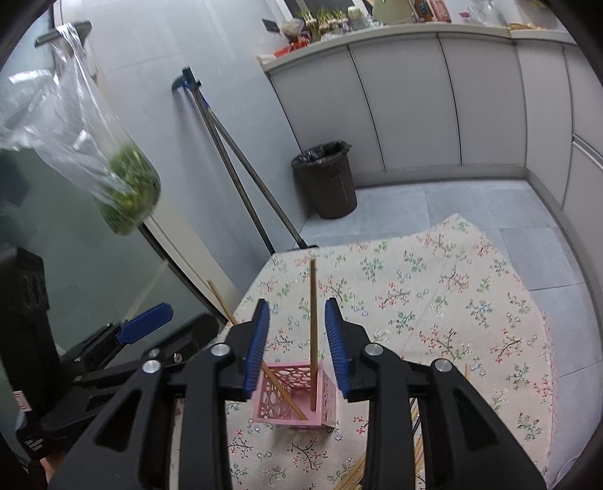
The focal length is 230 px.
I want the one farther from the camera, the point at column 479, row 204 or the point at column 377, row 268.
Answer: point at column 479, row 204
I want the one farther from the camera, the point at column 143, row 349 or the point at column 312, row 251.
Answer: point at column 312, row 251
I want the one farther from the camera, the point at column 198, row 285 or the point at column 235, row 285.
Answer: point at column 235, row 285
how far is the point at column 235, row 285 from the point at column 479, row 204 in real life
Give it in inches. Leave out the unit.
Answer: 41.1
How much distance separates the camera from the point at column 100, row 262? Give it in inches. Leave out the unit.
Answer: 10.7
